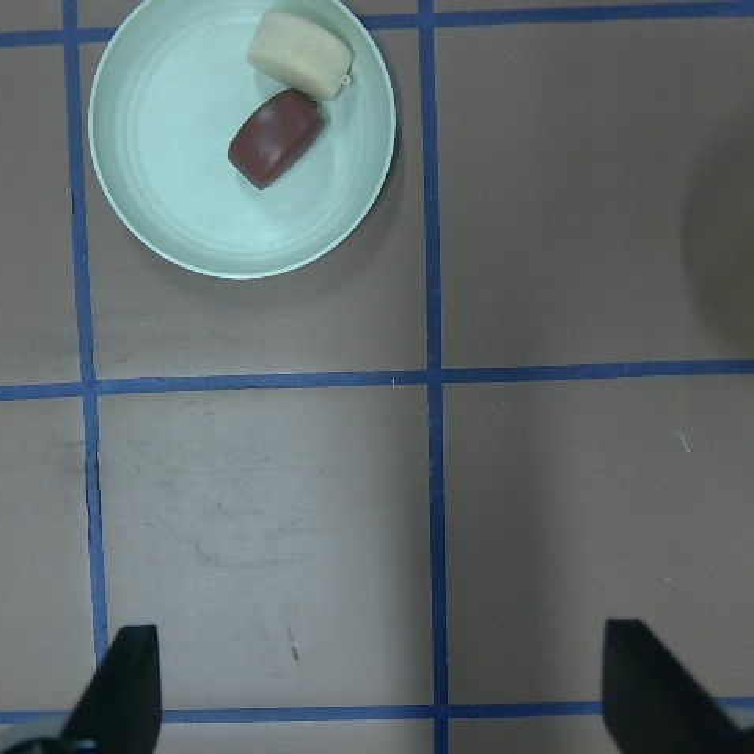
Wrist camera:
how wide the reddish-brown bun seen at (277, 140) is? Answer: Best guess: 1.5 in.
Compute the real length of the reddish-brown bun seen at (277, 140). Answer: It comes to about 2.5 in.
For the log: distance between the cream-white bun seen at (302, 52) and the mint-green plate seen at (176, 175)? Answer: I'd say 4.5 in.
